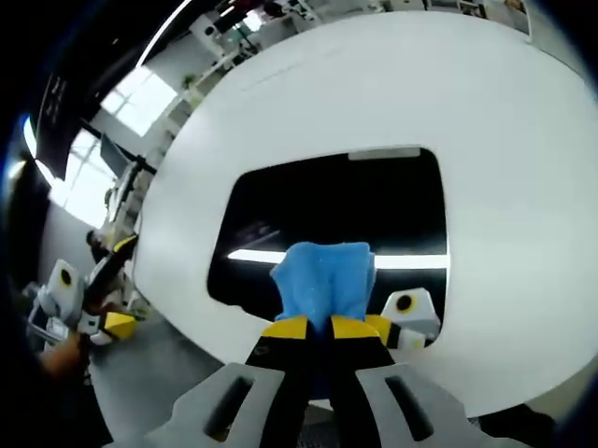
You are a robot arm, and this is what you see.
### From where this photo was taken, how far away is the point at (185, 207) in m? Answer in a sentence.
From where the picture was taken, the point at (185, 207) is about 0.306 m away.

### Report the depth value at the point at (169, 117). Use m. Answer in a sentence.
The scene depth at the point at (169, 117) is 2.987 m.

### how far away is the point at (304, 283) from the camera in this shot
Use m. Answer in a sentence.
From where the picture was taken, the point at (304, 283) is about 0.112 m away.

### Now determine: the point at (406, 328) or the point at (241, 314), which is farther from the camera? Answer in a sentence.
Comparing the point at (406, 328) with the point at (241, 314), the object at greater depth is the point at (241, 314).

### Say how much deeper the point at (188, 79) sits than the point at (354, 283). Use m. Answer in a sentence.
From the viewpoint, the point at (188, 79) is farther than the point at (354, 283) by approximately 2.462 m.

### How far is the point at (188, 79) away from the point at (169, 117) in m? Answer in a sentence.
From the point at (188, 79) to the point at (169, 117) it is 0.938 m.

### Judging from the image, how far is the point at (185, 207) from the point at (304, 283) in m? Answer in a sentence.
The Euclidean distance from the point at (185, 207) to the point at (304, 283) measures 0.303 m.

